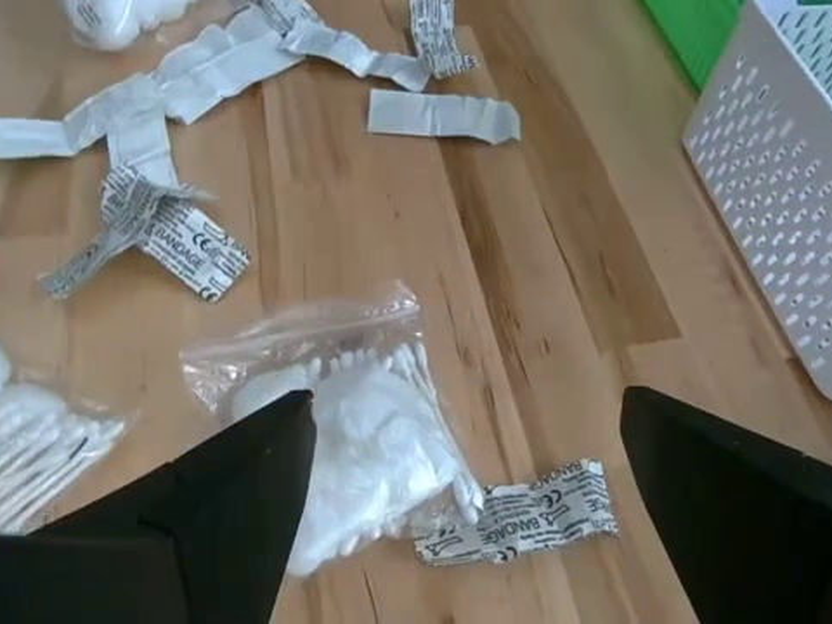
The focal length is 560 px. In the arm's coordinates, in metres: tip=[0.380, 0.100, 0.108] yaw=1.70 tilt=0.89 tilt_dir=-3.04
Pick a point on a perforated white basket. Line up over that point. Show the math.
Perforated white basket: at (827, 132)
Spot straight below the gripper: (440, 514)
Offset right in the picture ≈ 0.149 m
Offset up in the picture ≈ 0.133 m
Picture right, in the arm's axes = (cos(yaw), sin(yaw)) = (cos(1.70), sin(1.70)) = (-0.129, 0.992)
Picture up, in the arm's axes = (-sin(yaw), cos(yaw)) = (-0.992, -0.129)
Move = offset right · picture right + offset up · picture up = 0.149 · (-0.129, 0.992) + 0.133 · (-0.992, -0.129) = (-0.151, 0.131) m
New position = tip + move = (0.380, 0.100) + (-0.151, 0.131) = (0.229, 0.231) m
Distance to move = √((-0.151)² + 0.131²) = 0.200 m
Lined up already (within 0.02 m)? 0.200 ≥ 0.02, so no
